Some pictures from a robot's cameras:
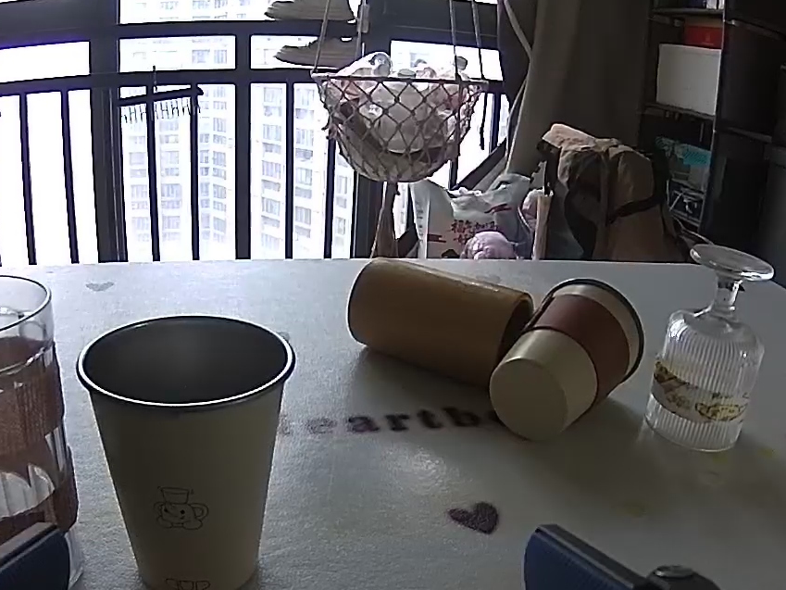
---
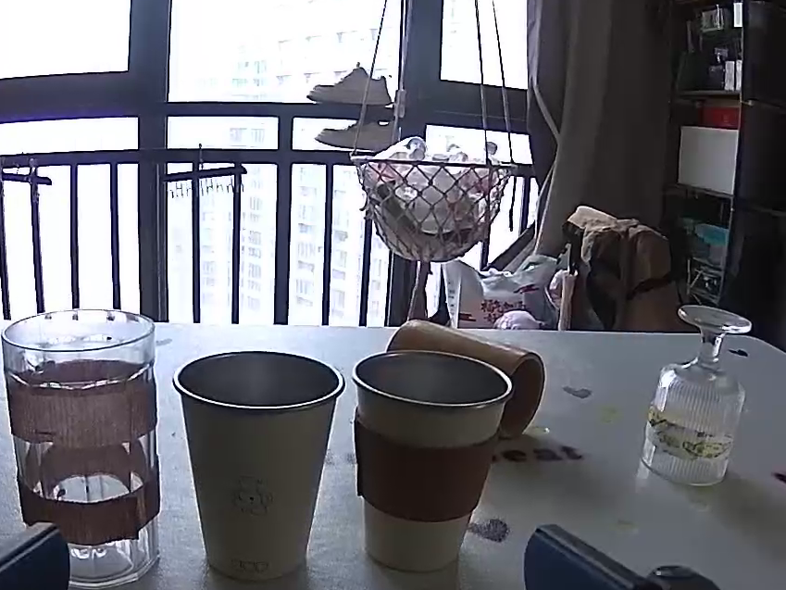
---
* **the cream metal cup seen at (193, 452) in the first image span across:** 6.5 centimeters
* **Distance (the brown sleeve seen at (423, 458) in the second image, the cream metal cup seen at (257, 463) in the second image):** 7.8 centimeters
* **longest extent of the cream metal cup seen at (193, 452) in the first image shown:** 11.6 centimeters
